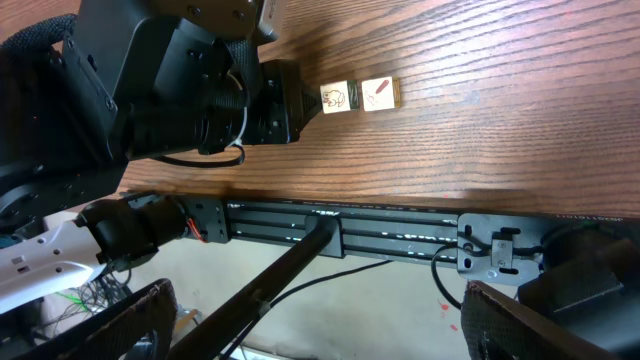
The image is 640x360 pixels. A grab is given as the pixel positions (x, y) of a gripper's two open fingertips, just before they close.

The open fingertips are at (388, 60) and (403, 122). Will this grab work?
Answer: Yes

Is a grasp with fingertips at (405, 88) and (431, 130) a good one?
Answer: No

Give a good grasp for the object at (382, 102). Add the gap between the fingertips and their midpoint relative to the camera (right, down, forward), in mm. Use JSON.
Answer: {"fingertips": [[373, 73], [398, 113]], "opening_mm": 49, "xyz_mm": [71, -87, 333]}

